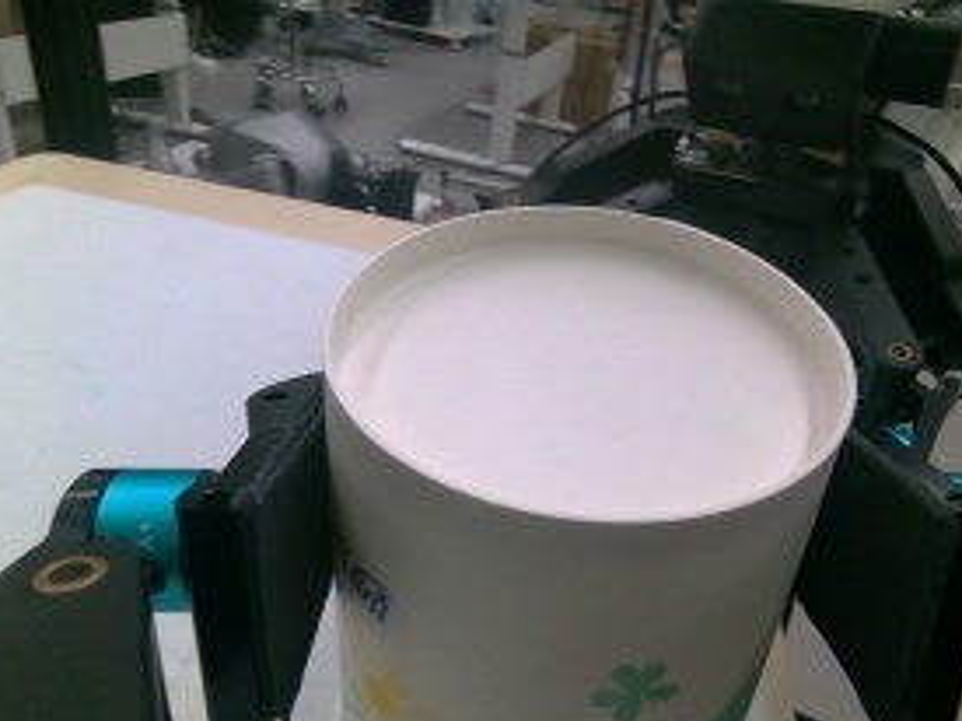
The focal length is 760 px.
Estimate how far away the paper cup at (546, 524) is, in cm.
8.1
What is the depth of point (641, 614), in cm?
7.4
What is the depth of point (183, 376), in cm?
37.6
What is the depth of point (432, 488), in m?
0.07
